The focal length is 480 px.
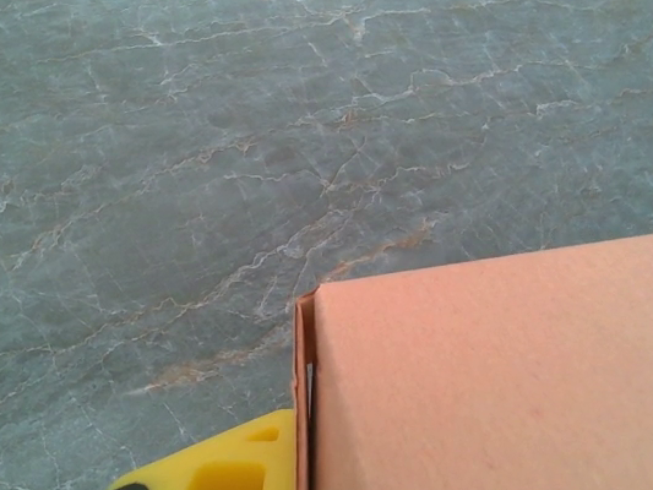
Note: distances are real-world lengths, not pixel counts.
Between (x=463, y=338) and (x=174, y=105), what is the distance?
25.8cm

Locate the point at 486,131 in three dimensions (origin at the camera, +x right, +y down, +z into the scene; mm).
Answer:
(106, -75, 323)

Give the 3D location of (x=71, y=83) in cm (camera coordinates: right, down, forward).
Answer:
(-14.5, -9.2, 27.0)

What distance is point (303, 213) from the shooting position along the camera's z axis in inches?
10.35

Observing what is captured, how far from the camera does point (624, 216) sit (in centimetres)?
31.4

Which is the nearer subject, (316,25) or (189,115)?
(189,115)

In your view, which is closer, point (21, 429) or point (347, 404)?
point (347, 404)

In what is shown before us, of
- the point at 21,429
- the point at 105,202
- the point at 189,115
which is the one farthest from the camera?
the point at 189,115

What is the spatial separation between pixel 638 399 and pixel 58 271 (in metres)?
0.231

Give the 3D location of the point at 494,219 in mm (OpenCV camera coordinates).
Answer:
(99, -15, 290)

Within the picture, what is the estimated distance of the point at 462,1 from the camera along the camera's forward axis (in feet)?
1.258

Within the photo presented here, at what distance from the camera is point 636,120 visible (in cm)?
36.1

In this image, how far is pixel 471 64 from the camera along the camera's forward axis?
1.150ft

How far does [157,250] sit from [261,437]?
17.6 cm

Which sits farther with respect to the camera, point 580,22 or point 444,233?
point 580,22

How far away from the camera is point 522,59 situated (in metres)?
0.366

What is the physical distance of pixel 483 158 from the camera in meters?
0.311

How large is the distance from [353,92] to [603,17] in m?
0.256

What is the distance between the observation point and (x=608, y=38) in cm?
40.3

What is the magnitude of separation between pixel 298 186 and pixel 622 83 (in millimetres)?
282

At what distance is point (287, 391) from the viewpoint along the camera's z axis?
218 millimetres

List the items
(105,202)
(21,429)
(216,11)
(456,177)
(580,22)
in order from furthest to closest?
1. (580,22)
2. (216,11)
3. (456,177)
4. (105,202)
5. (21,429)

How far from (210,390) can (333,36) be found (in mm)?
248
